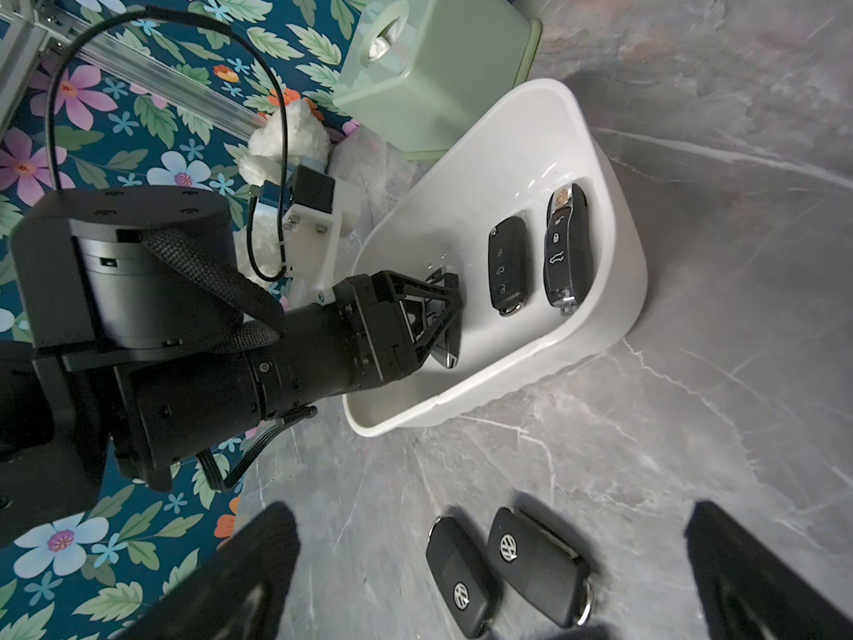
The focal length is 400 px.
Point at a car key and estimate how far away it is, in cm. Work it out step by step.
Location: (535, 562)
Edge pixels: (520, 593), (562, 541)
Apparent size = √((562 − 520)² + (593 − 541)²) = 67 px
True size ≈ 3.6 cm
Depth = focal length × true size / apparent size = 400 × 3.6 / 67 = 21.5 cm
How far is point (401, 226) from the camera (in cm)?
34.0
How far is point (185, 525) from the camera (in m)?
0.622
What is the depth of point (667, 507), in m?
0.193
